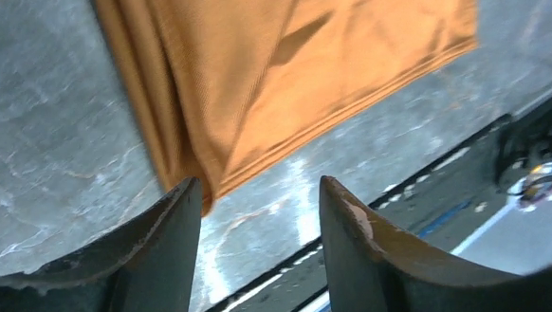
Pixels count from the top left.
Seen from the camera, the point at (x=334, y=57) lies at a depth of 0.226 m.
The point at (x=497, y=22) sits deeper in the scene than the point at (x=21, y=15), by 0.185 m.
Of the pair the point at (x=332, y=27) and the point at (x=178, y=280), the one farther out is the point at (x=332, y=27).
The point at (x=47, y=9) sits 0.139 m from the camera.
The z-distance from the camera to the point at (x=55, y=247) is 0.174 m.
